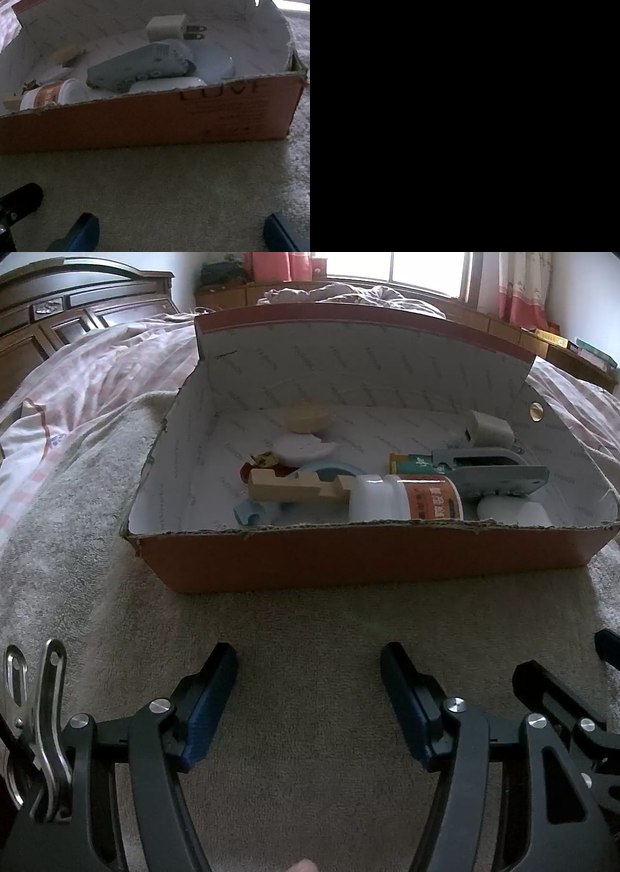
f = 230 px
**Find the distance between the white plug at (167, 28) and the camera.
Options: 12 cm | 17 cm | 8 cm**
17 cm

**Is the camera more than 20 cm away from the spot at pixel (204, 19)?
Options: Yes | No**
Yes

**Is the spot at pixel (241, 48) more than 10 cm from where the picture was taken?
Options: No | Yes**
Yes

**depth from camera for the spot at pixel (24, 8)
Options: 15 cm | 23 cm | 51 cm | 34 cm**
23 cm

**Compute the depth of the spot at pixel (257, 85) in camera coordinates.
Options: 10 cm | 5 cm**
10 cm

